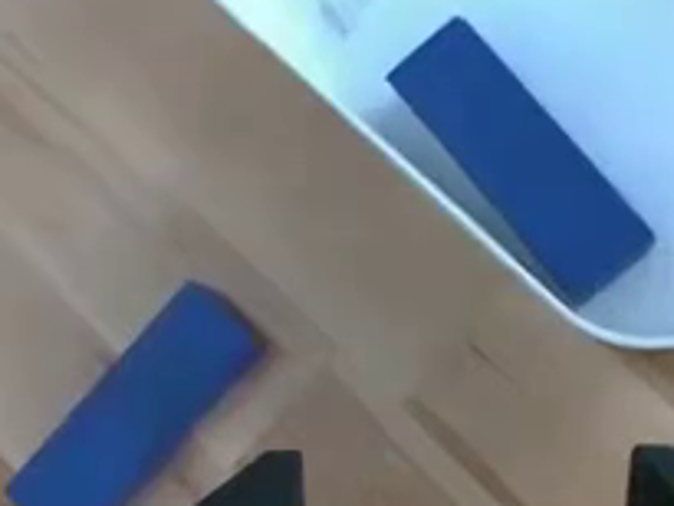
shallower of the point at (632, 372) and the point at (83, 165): the point at (632, 372)
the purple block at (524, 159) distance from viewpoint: 261 millimetres
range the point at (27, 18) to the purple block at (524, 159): 159 millimetres
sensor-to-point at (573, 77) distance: 278 millimetres
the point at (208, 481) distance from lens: 282 millimetres
